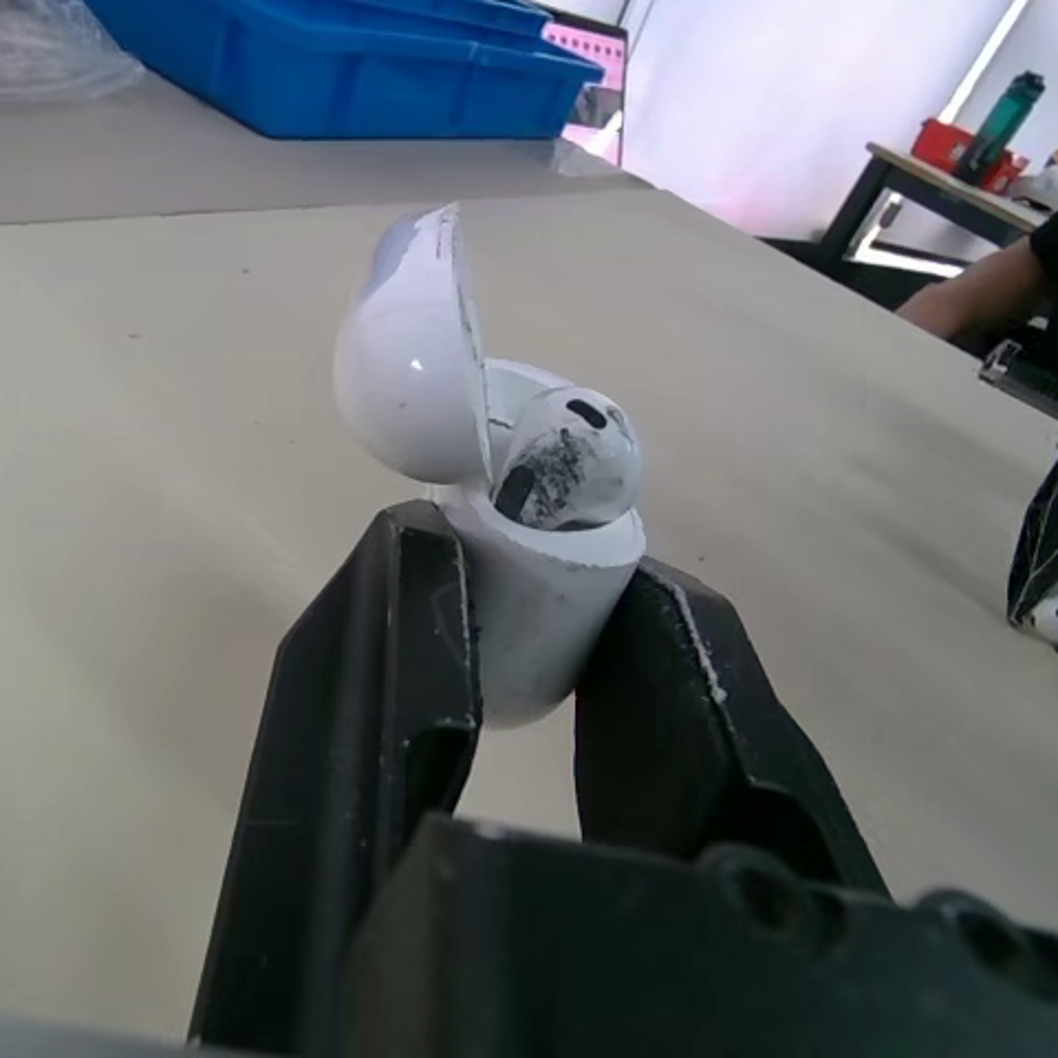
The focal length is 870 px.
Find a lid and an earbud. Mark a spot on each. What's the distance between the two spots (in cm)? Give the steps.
Lid: pixel (411, 380), depth ≈ 7.0 cm
Earbud: pixel (571, 463), depth ≈ 7.7 cm
Offset across the image ≈ 1.5 cm
Depth offset = 7.7 - 7.0 = 0.7 cm
Straight-line distance = sqrt(offset across the image^2 + depth offset^2) = sqrt(1.5^2 + 0.7^2) = 1.7 cm
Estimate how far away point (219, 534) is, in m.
0.20
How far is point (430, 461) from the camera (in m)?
0.07
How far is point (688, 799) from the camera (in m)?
0.07
